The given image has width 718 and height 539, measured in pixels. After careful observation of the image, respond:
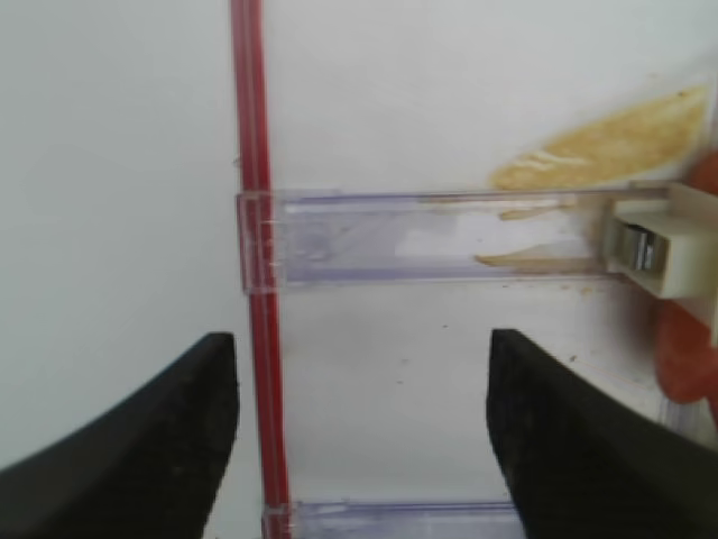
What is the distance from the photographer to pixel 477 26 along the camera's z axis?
185 millimetres

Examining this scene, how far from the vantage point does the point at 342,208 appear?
20.5 cm

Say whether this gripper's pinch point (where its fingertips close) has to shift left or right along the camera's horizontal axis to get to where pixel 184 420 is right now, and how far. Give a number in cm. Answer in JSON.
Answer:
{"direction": "left", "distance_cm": 2.9}

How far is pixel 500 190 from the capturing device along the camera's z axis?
201mm

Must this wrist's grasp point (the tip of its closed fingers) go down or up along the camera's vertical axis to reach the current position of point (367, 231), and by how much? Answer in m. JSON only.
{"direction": "up", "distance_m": 0.033}

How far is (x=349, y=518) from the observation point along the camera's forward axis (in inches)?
9.63

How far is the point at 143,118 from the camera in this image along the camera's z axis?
19.8 cm

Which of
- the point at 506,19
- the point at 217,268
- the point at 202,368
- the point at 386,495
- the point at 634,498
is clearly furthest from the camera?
the point at 386,495

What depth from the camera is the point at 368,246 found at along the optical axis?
20.9cm

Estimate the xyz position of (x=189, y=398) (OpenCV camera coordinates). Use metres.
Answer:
(-0.028, 0.025, 0.091)

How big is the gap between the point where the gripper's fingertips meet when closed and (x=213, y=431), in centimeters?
3.4

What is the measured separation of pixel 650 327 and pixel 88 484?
20.8 cm

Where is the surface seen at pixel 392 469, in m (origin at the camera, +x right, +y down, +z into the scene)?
(0.014, 0.097, 0.237)

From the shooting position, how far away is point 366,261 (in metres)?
0.210

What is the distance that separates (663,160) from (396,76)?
0.324 feet

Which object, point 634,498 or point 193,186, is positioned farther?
point 193,186

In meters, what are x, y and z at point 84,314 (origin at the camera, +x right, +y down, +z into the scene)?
(-0.110, 0.028, 0.220)

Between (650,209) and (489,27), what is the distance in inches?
3.27

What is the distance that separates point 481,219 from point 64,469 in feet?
0.536

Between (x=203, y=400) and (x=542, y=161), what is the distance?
148 mm

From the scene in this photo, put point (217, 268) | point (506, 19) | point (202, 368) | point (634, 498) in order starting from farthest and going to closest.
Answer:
point (217, 268) > point (506, 19) > point (202, 368) > point (634, 498)

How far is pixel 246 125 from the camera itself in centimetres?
19.7

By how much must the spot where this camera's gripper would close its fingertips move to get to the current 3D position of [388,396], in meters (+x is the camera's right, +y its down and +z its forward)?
(0.011, 0.035, 0.106)

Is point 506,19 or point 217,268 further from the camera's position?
point 217,268

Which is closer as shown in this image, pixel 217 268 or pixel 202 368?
pixel 202 368

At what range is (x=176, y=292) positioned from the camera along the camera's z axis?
0.216 metres

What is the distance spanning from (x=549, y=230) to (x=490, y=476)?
0.360ft
